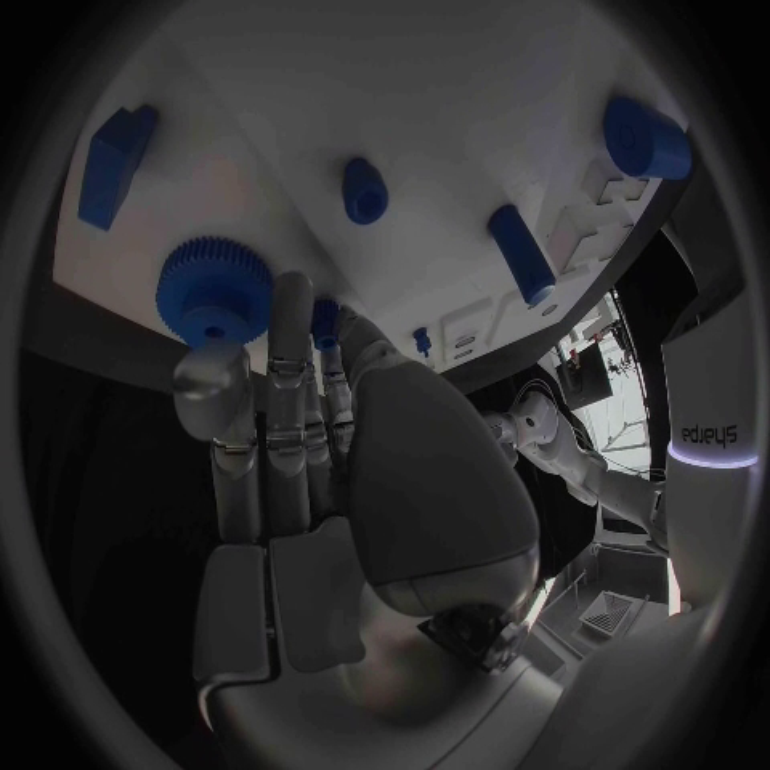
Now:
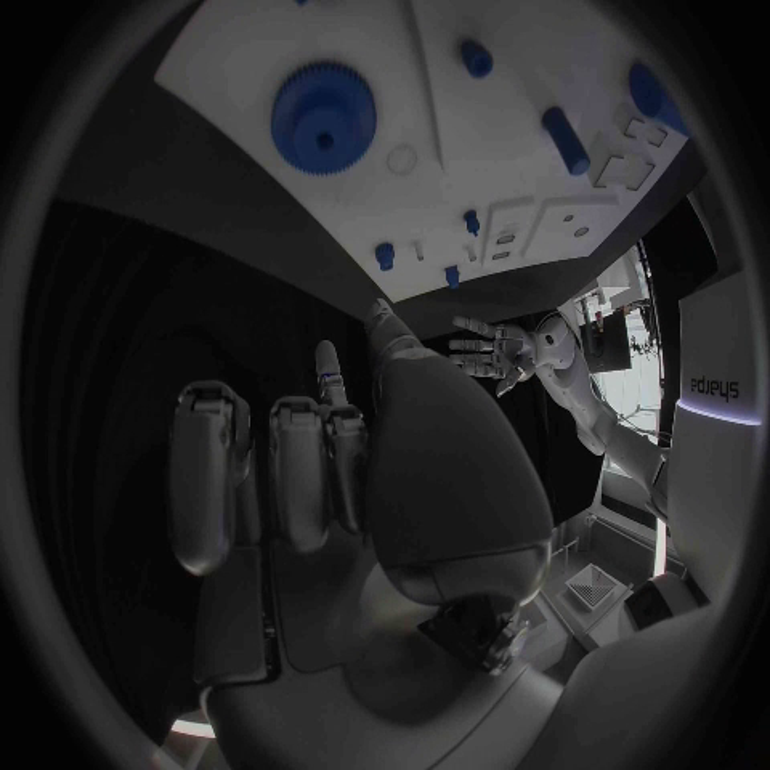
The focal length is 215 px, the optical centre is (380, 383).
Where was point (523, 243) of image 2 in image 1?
[486, 336]
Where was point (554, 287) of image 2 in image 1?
[525, 352]
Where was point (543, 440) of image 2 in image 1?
[533, 489]
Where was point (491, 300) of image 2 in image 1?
[461, 382]
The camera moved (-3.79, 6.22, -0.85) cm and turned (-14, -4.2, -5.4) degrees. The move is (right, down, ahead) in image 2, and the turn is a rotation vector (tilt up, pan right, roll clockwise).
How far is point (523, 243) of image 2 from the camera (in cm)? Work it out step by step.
In image 1: (486, 336)
Lens distortion: too large to triangulate
Estimated depth ≈ 23.1 cm
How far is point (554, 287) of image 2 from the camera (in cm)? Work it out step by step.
In image 1: (525, 352)
Lens distortion: too large to triangulate
Estimated depth ≈ 40.2 cm
